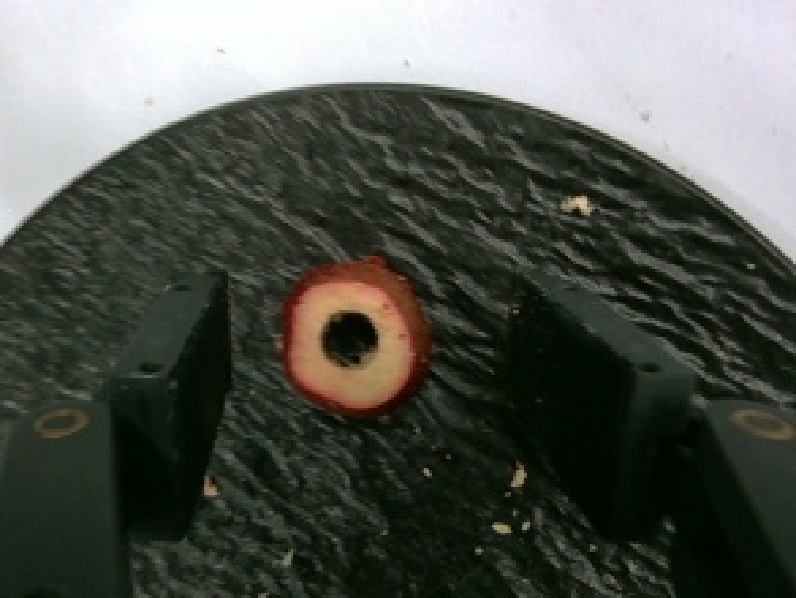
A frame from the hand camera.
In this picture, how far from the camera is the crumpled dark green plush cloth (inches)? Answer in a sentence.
I can't tell, because I don't see any crumpled dark green plush cloth.

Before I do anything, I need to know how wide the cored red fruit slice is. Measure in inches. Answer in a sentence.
A gripper closing on the cored red fruit slice needs an opening of about 1.1 inches.

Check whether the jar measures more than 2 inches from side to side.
I can't see the jar here.

